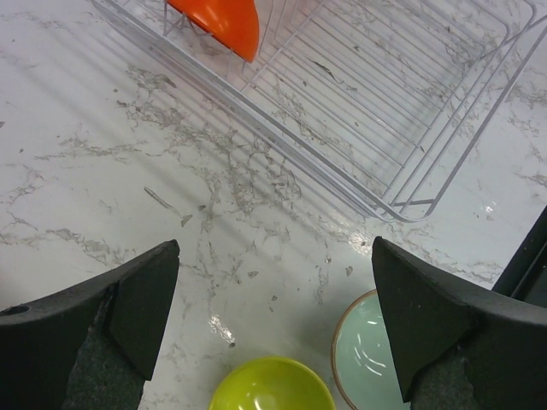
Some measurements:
State whether the pale grey-green bowl located at (369, 359) appears left or right of the gripper.
Answer:
right
Please report the distance between the lens and the lime-yellow bowl located at (272, 385). Use centimeters. Leave out the unit.
Answer:
31.5
How far in the gripper's pointing direction does the pale grey-green bowl located at (369, 359) lie beyond the fingertips in centimeters? Leave out the unit.
Answer:
1.1
Measure how far the rack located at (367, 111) is from the gripper's fingertips. Use centimeters. Leave out the unit.
Answer:
30.4
How far is the lime-yellow bowl located at (272, 385) laterally from where the fingertips are in centimeters? Leave out the unit. Positive means left.
Answer:
0.4
